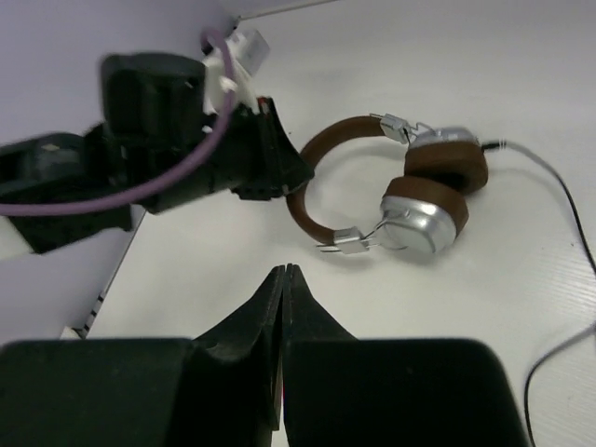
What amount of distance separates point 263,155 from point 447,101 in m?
0.232

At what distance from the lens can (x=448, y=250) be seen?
36.0 cm

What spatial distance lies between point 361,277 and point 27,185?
1.003 ft

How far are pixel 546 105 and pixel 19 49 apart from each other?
0.720m

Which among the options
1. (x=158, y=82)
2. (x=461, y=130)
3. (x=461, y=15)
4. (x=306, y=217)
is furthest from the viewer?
(x=461, y=15)

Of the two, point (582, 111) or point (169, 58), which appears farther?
point (582, 111)

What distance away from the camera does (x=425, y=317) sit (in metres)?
0.349

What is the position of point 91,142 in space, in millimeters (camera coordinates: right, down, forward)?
(-154, -62, 270)

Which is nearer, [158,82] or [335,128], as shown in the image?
[158,82]

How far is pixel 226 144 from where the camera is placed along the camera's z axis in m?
0.309

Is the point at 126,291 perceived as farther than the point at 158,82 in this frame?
Yes

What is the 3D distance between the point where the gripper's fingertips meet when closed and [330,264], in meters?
0.286

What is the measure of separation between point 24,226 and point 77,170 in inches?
2.00

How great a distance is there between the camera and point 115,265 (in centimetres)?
73.3

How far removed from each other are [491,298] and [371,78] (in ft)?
1.073

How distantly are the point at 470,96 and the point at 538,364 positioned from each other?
0.280 m

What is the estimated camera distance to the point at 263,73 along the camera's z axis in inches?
25.64

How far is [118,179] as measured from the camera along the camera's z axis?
0.261 metres

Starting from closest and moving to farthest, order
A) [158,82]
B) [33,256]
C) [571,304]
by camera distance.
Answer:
[158,82] < [571,304] < [33,256]

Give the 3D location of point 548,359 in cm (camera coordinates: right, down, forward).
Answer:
(19.5, 10.5, 28.4)

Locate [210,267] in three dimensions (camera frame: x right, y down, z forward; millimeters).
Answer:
(-131, 61, 544)

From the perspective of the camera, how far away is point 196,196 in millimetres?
306

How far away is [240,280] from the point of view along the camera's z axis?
501 mm

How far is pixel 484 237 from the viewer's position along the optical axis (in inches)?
13.58

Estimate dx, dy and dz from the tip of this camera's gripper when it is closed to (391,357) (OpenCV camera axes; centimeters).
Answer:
(1.3, -0.7, -11.6)

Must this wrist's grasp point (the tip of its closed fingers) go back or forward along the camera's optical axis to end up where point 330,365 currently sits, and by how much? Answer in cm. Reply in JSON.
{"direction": "back", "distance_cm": 11.7}

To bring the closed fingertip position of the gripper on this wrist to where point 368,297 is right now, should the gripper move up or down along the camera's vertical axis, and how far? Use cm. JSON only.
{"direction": "down", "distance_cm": 5.6}
